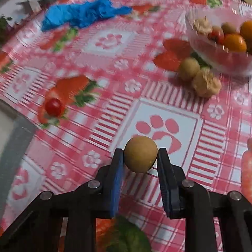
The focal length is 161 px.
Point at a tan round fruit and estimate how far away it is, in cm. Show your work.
Position in the image: (141, 154)
Edges: (131, 171), (148, 137)
Size in pixels = sqrt((148 - 131)^2 + (171 - 137)^2) = 38 px
Real size ≈ 2.7 cm
Depth = focal length * real size / size in pixels = 161 * 2.7 / 38 = 11.4 cm
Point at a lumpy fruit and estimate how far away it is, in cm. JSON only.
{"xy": [206, 83], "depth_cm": 14.5}
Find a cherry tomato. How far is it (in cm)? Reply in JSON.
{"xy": [53, 106], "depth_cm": 16.9}
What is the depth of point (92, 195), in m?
0.067
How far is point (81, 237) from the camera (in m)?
0.042
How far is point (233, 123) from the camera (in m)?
0.146
